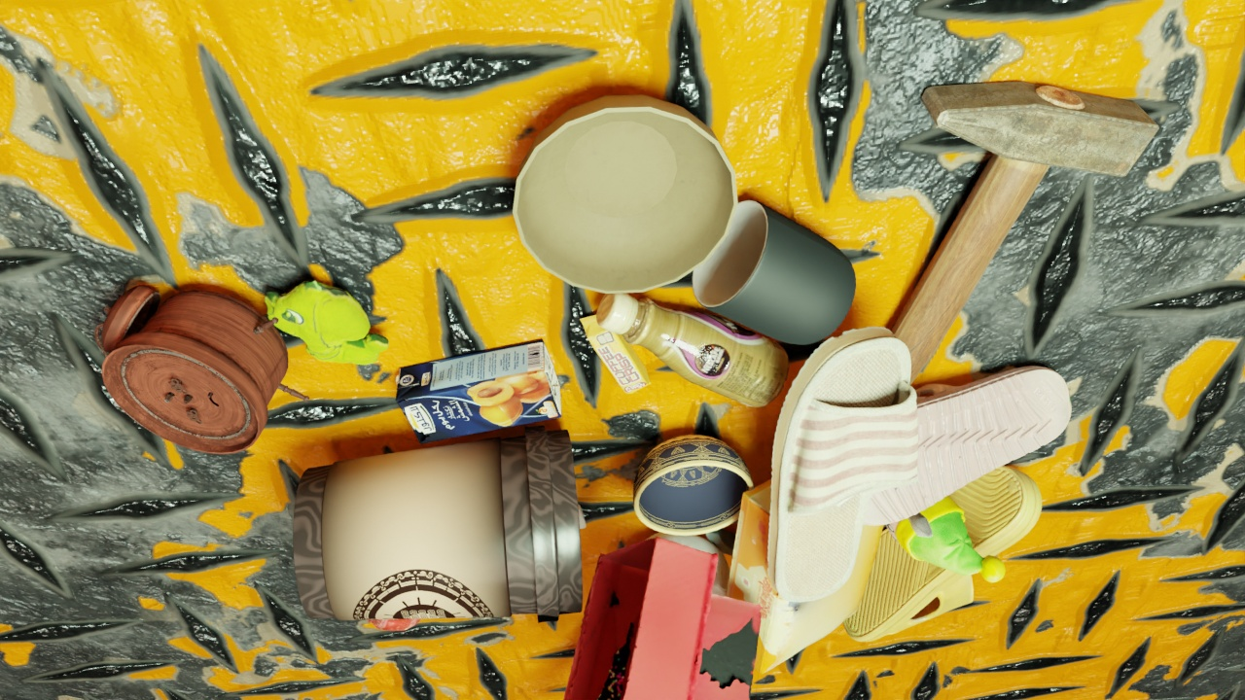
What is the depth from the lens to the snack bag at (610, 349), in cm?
75.7
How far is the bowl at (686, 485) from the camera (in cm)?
84.7
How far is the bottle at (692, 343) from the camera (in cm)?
72.7
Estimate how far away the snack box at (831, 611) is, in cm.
86.8
